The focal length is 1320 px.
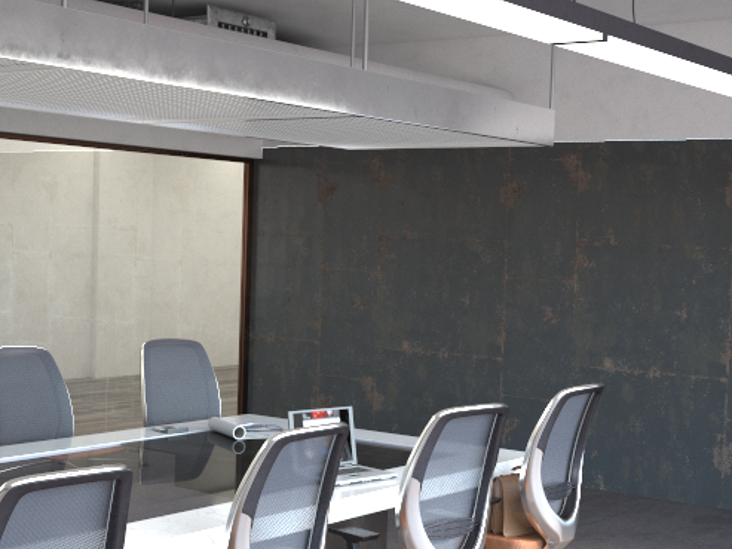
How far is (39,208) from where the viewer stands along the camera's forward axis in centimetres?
975

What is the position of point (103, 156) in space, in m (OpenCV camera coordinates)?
(-2.02, -0.91, 10.22)

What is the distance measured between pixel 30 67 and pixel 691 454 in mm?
6105

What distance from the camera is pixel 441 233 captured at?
1038cm

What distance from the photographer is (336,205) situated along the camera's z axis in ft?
36.1

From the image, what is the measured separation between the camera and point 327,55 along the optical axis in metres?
8.17

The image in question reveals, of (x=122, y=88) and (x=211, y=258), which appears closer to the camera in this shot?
(x=122, y=88)

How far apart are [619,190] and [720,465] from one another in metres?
2.07

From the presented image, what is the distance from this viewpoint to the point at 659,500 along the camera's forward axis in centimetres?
918

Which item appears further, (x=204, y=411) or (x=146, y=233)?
(x=146, y=233)

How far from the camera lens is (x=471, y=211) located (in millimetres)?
10214

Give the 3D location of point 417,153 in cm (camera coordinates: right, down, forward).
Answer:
(42, -96, 1051)

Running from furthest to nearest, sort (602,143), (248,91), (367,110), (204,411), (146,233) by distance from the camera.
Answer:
(146,233) > (602,143) > (204,411) > (367,110) > (248,91)

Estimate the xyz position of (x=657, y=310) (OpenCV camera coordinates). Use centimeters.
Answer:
(206, 26, 928)

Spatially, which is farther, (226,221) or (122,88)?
(226,221)

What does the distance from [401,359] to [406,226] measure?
1077mm

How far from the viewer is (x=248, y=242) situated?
11.5 meters

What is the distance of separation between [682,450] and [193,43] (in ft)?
18.4

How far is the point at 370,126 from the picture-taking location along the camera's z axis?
6.40m

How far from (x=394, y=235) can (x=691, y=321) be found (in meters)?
2.63

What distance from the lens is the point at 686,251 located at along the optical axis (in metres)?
9.14

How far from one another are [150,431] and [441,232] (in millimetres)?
4150

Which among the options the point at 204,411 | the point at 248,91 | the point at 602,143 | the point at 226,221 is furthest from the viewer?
the point at 226,221
